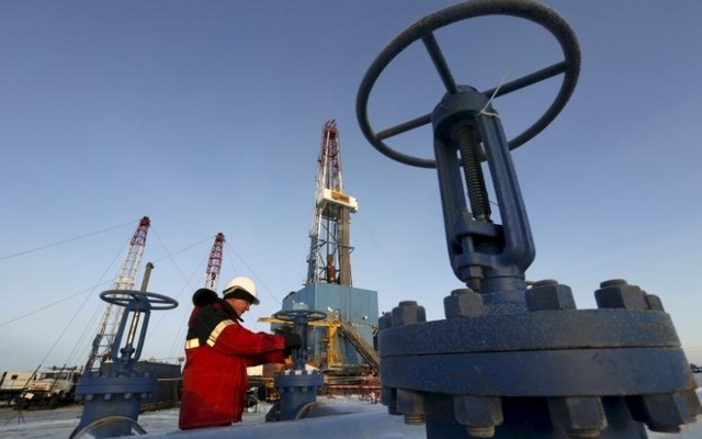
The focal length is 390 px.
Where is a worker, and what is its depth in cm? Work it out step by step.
Location: (224, 355)
Edges: (201, 427), (248, 278)
Size in the image = √((248 − 201)² + (427 − 278)²) = 156 px
Actual size ≈ 105.0 cm
Depth = focal length × actual size ÷ size in the image = 390 × 105.0 ÷ 156 = 262.5 cm
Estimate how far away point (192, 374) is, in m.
2.629
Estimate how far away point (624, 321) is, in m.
1.282
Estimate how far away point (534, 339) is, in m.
1.274
